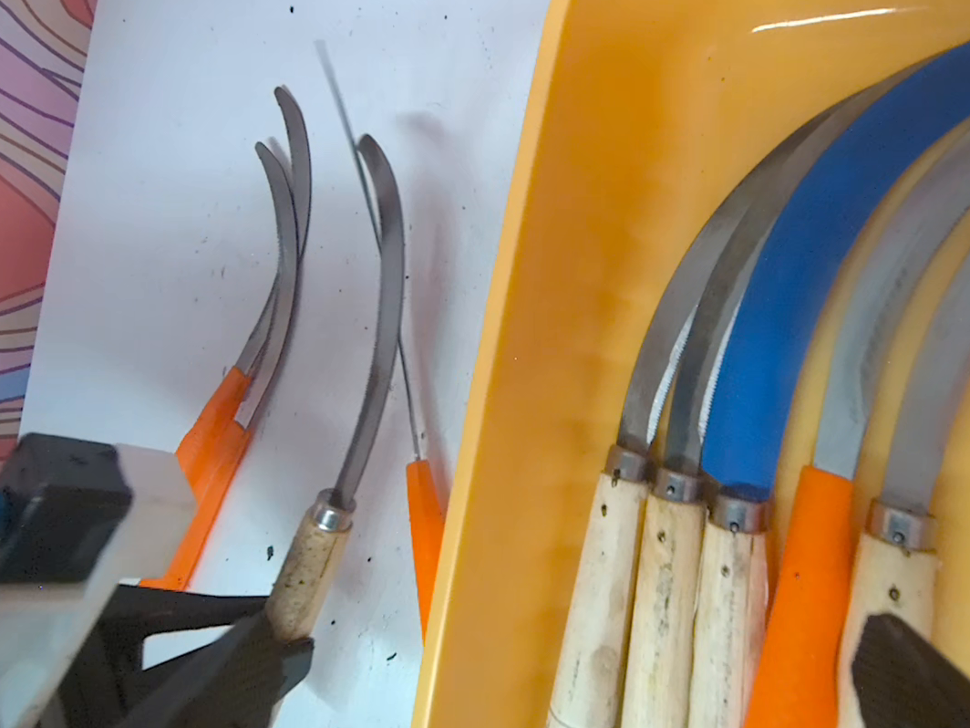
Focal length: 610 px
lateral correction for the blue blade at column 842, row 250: right
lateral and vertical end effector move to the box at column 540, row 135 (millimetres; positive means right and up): [-12, 47]
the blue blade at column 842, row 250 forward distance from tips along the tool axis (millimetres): 121
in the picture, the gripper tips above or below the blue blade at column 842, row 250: below
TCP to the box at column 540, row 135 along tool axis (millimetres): 128
